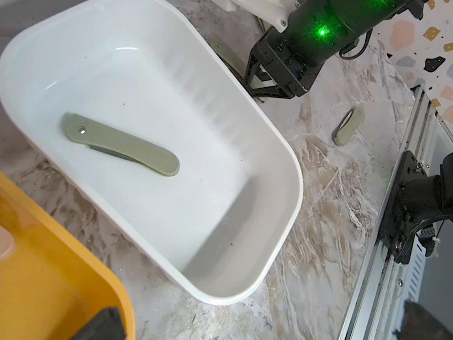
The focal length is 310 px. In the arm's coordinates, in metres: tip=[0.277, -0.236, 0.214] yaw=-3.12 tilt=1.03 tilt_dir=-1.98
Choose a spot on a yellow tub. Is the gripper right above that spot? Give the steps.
Yellow tub: pixel (56, 264)
Where the gripper would land: (116, 304)
Offset right in the picture ≈ -0.047 m
Offset up in the picture ≈ 0.026 m
Picture right, in the arm's axes = (cos(yaw), sin(yaw)) = (cos(-3.12), sin(-3.12)) = (-1.000, -0.022)
Picture up, in the arm's axes = (-sin(yaw), cos(yaw)) = (0.022, -1.000)
Move = offset right × picture right + offset up × picture up = -0.047 × (-1.000, -0.022) + 0.026 × (0.022, -1.000) = (0.048, -0.025) m
New position = tip + move = (0.277, -0.236) + (0.048, -0.025) = (0.325, -0.261) m
Length of the move = √(0.048² + (-0.025)²) = 0.054 m
Lined up (within 0.02 m)? 0.054 ≥ 0.02, so no
